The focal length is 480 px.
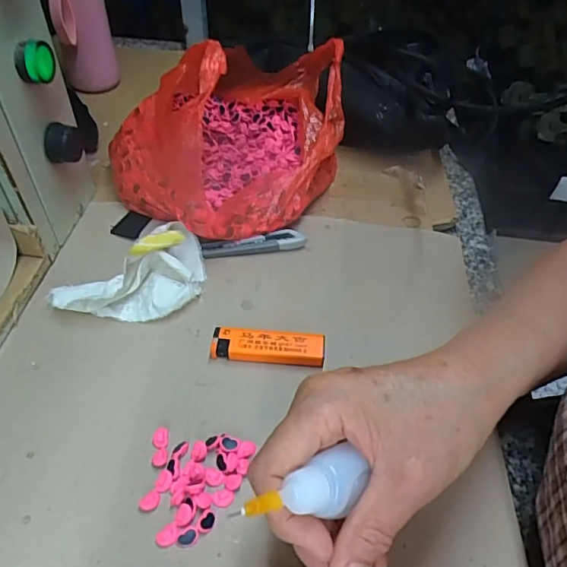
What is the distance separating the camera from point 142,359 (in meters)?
0.35

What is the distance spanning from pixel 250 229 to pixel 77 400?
18.7 centimetres

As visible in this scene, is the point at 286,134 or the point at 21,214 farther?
the point at 286,134

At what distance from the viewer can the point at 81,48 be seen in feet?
1.91

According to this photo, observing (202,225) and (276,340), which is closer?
(276,340)

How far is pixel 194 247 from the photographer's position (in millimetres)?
408

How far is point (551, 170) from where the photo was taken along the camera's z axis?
4.773ft

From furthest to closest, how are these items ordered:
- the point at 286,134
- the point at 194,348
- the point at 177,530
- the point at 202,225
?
1. the point at 286,134
2. the point at 202,225
3. the point at 194,348
4. the point at 177,530

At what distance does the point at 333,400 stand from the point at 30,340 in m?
0.26

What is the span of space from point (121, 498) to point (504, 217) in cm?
156.2

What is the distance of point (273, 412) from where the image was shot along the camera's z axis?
322 millimetres

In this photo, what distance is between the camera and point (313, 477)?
194 mm

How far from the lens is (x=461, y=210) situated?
0.49m

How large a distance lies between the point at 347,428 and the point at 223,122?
39.7 cm

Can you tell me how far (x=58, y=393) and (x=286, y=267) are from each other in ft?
0.64

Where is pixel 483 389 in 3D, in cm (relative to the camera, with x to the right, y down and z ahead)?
(8.8, 4.7, 21.3)

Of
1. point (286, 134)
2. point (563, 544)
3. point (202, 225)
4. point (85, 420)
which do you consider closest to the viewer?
point (563, 544)

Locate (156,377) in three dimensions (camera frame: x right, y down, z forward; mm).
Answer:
(-90, 66, 339)

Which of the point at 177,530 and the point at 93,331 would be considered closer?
the point at 177,530

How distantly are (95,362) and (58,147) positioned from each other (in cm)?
17.4

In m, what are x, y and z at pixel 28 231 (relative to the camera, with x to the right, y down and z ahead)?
(-0.197, -0.040, 0.373)

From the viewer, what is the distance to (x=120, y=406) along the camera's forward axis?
324mm

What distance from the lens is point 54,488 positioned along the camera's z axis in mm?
287
